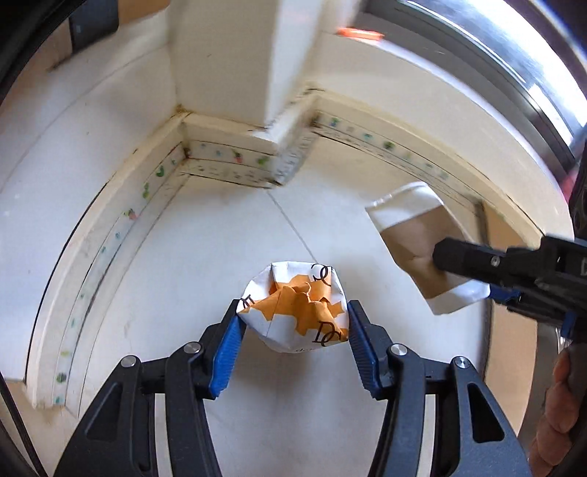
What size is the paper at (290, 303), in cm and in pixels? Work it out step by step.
Physical size: about 4.7 cm
Opposite edges: (285, 261), (297, 352)
Size in pixels = sqrt((297 - 285)^2 + (352 - 261)^2) = 92 px
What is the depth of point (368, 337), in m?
0.08
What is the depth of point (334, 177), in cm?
17.9
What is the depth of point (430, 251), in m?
0.10
